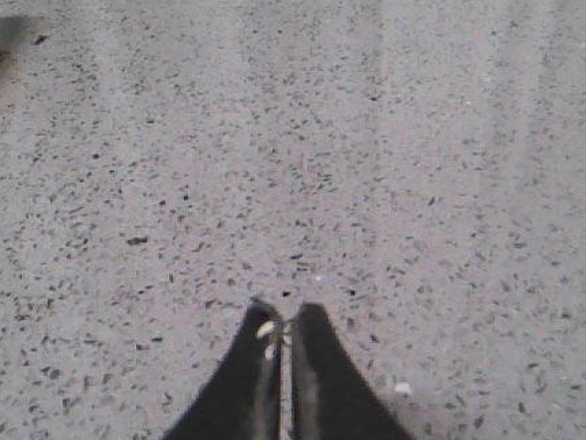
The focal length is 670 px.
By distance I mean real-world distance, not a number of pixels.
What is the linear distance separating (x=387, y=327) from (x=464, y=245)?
0.123 feet

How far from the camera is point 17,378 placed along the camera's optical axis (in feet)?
0.538

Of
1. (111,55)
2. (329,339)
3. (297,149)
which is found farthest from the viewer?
(111,55)

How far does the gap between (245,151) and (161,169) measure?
0.096 ft

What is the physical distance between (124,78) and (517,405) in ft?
0.646

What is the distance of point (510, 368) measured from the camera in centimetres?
16.0

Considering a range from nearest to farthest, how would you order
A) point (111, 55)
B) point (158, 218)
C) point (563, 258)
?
1. point (563, 258)
2. point (158, 218)
3. point (111, 55)

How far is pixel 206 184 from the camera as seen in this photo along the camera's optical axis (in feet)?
0.712

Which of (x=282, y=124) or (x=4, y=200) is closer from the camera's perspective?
(x=4, y=200)

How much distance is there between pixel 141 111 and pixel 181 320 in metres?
0.108

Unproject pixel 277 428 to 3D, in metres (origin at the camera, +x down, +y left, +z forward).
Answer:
(0.029, 0.002, 0.097)

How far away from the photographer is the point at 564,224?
195mm

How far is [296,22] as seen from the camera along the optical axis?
306mm

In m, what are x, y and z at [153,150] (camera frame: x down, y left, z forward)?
(-0.024, 0.049, 0.233)

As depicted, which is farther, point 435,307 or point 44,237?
point 44,237

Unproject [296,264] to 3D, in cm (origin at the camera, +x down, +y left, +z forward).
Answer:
(1.2, -0.1, 18.7)

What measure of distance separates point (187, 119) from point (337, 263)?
9.4cm

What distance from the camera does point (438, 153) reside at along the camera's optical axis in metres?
0.224

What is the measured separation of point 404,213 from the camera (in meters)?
0.201

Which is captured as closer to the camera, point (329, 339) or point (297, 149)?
point (329, 339)

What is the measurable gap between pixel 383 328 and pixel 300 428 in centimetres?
8.7

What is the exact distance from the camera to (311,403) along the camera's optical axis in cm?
8.5

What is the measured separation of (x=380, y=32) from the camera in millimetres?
295
